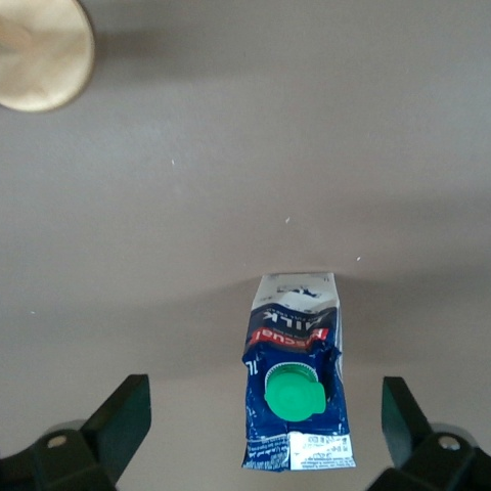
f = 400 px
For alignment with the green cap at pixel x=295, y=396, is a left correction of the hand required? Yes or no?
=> No
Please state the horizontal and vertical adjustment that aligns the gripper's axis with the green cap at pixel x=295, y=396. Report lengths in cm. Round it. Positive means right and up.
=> [1, -3]
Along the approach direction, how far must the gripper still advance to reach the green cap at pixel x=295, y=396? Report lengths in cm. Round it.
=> 6
